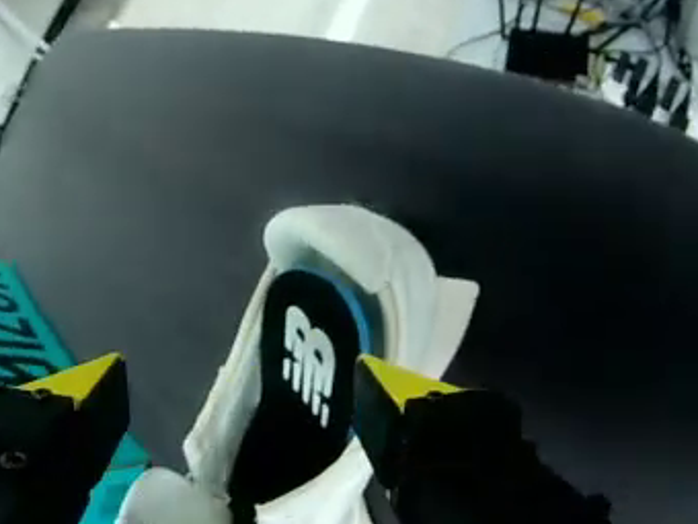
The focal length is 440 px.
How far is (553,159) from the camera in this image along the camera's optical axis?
0.23 m

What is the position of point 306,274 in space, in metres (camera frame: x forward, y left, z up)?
(0.163, 0.016, -0.005)

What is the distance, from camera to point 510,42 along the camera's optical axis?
33.75 inches

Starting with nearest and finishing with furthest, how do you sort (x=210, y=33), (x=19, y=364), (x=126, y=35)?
(x=19, y=364)
(x=210, y=33)
(x=126, y=35)

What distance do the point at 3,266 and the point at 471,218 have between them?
58.1 cm

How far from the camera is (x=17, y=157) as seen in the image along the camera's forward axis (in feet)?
1.75

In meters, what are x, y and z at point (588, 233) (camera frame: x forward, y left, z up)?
(0.214, -0.134, 0.010)

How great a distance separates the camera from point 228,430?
0.18m

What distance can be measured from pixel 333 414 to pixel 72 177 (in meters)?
0.45

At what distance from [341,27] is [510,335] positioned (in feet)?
4.22

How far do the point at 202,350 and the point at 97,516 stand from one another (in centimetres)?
18.9

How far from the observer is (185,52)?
37.8 cm

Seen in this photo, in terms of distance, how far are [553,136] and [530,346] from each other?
4.57 inches

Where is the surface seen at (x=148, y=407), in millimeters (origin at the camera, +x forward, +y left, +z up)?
(326, 160, -129)

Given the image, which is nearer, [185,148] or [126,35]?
[185,148]

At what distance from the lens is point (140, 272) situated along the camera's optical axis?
35.2 cm

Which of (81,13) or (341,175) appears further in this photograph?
(81,13)

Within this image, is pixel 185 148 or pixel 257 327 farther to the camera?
pixel 185 148

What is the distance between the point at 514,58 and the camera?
0.85 meters

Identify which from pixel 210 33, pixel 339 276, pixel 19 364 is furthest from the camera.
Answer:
pixel 210 33

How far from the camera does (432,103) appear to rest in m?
0.26

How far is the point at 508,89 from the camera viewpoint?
24.2 cm

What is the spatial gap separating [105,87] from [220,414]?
450 millimetres
